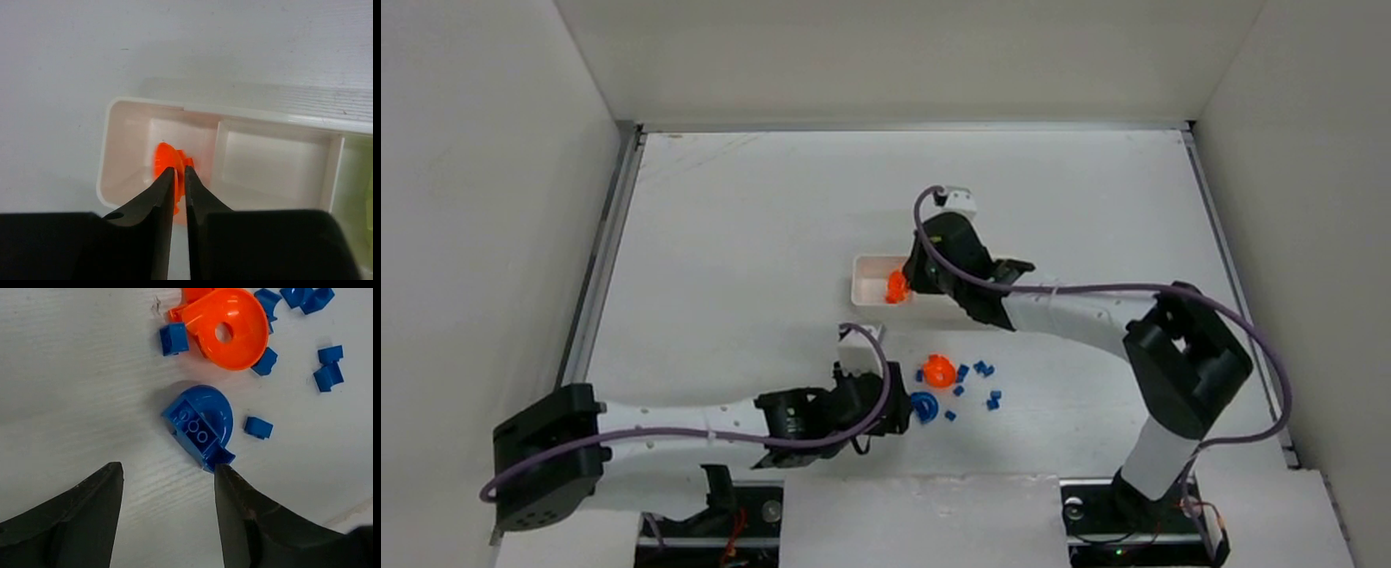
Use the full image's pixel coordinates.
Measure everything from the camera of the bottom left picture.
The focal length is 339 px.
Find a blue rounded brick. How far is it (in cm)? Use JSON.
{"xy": [199, 422], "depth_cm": 19.1}
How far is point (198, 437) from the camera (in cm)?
18.6
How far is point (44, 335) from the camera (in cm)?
17.0
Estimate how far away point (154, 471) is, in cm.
19.8
